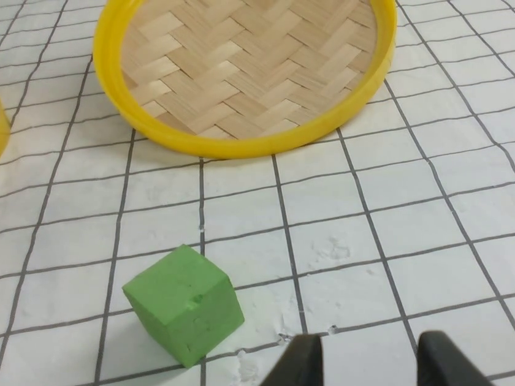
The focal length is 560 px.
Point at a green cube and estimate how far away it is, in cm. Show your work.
Location: (183, 304)
Opposite edges: (155, 263), (219, 344)
Size in pixels = √((219 − 155)² + (344 − 263)²) = 103 px
Real size ≈ 4.5 cm
Distance = focal length × real size ÷ size in pixels = 560 × 4.5 ÷ 103 = 24.5 cm
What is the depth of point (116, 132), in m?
0.396
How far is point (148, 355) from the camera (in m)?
0.252
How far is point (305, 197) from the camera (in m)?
0.327
